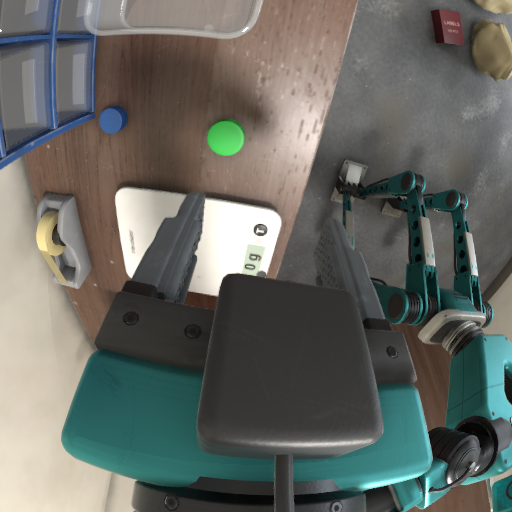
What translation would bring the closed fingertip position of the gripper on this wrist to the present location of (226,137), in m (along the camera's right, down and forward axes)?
(-0.035, -0.107, 0.105)

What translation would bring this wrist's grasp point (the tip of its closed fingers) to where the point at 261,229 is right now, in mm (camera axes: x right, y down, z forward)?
(3, -14, 172)

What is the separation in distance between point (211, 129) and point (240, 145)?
0.036m

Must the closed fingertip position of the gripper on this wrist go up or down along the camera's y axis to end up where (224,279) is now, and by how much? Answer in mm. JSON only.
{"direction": "down", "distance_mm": 24}

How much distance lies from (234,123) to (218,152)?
0.037 meters

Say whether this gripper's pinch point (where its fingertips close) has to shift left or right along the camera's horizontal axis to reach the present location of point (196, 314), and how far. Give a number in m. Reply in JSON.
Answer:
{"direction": "left", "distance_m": 0.021}

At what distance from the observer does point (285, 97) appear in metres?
0.243

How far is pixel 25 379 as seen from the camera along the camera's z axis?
0.327 m

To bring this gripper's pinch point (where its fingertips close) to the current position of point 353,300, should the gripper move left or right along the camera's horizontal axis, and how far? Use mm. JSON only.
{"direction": "right", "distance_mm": 18}

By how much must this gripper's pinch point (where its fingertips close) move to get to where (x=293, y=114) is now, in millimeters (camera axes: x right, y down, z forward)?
(36, -133, 98)

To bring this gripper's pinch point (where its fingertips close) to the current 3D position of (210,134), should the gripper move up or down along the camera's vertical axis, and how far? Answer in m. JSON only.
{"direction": "up", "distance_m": 0.110}

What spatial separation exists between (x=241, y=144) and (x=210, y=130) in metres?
0.037

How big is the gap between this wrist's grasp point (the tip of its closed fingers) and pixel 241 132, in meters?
0.151

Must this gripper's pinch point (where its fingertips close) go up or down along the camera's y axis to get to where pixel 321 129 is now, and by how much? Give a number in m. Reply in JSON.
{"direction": "up", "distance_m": 0.120}

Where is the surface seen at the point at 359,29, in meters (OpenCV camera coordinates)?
(0.391, -0.857, 0.692)

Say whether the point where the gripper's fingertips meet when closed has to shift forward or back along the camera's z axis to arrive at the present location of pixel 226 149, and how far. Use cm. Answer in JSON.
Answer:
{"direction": "forward", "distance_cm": 11.3}

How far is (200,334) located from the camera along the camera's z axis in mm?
67

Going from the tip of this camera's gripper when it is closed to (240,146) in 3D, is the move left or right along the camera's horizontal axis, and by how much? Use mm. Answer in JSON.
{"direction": "left", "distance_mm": 21}

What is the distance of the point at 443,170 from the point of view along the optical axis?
103.2cm

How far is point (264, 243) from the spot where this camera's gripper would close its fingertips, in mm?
189
